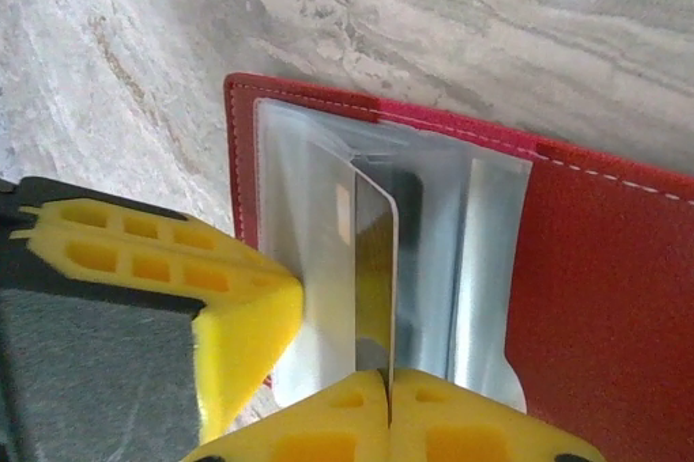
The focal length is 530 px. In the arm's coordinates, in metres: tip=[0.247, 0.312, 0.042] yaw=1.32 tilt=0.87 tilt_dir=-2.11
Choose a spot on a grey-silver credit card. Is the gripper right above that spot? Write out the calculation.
Grey-silver credit card: at (374, 228)
Spot straight below the gripper: (471, 353)
Gap right in the picture ≈ -0.015 m
Gap up in the picture ≈ 0.026 m
Picture right, in the arm's axes = (cos(yaw), sin(yaw)) = (cos(1.32), sin(1.32)) = (0.248, 0.969)
Picture up, in the arm's axes = (-sin(yaw), cos(yaw)) = (-0.969, 0.248)
Move = gap right × picture right + gap up × picture up = -0.015 × (0.248, 0.969) + 0.026 × (-0.969, 0.248) = (-0.029, -0.008) m
New position = tip + move = (0.247, 0.312) + (-0.029, -0.008) = (0.218, 0.304) m
Distance to move = √((-0.029)² + (-0.008)²) = 0.030 m
Lined up (within 0.02 m)? 0.030 ≥ 0.02, so no
